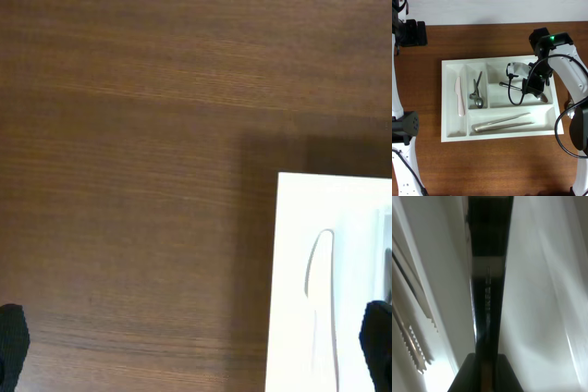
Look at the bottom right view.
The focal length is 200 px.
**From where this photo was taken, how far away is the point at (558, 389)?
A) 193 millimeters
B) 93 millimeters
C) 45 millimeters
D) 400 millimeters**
A)

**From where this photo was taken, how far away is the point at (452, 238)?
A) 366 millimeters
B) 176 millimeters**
B)

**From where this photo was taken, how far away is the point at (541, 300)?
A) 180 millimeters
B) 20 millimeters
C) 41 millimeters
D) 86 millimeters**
A)

